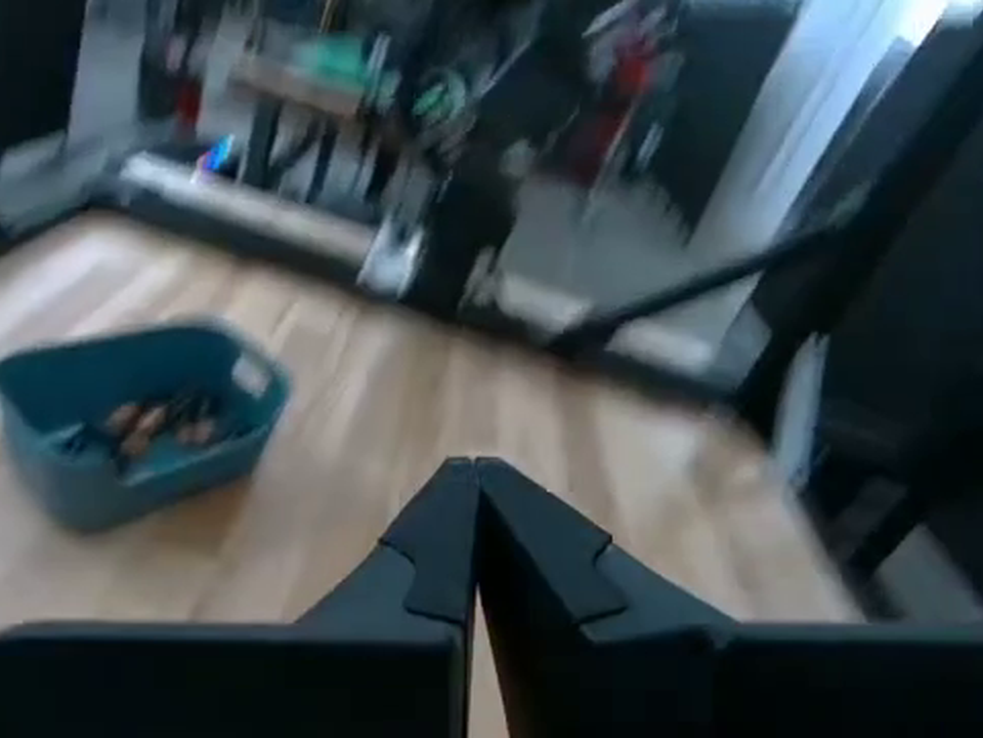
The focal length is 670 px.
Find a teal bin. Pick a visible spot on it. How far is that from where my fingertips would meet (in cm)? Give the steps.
Where the fingertips would meet: pixel (481, 490), depth ≈ 11.0 cm
Teal bin: pixel (62, 382), depth ≈ 39.6 cm
Forward = object depth - fingertip depth = 39.6 - 11.0 = 28.6 cm
Right of the fingertips ≈ -22.5 cm
Down from the fingertips ≈ -1.5 cm
Distance = √(forward² + right² + down²) = √(28.6² + (-22.5)² + (-1.5)²) = 36.4 cm
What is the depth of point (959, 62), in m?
0.53
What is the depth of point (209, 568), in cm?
36.0
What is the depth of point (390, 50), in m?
1.61
